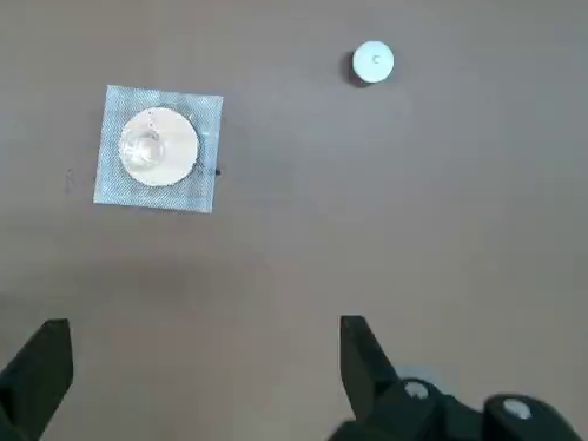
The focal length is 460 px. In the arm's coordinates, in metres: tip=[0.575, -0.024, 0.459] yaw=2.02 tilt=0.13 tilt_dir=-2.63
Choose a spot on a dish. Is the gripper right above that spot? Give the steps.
Dish: pixel (158, 147)
Spot straight below the gripper: (233, 204)
Gap right in the image ≈ -0.075 m
Gap up in the image ≈ 0.072 m
Image right, in the arm's axes = (cos(yaw), sin(yaw)) = (cos(2.02), sin(2.02)) = (-0.434, 0.901)
Image up, in the arm's axes = (-sin(yaw), cos(yaw)) = (-0.901, -0.434)
Move = gap right × image right + gap up × image up = -0.075 × (-0.434, 0.901) + 0.072 × (-0.901, -0.434) = (-0.032, -0.099) m
Goal = tip + move = (0.575, -0.024) + (-0.032, -0.099) = (0.543, -0.123) m
Length of the move = √((-0.032)² + (-0.099)²) = 0.104 m
Lined up (within 0.02 m)? 0.104 ≥ 0.02, so no
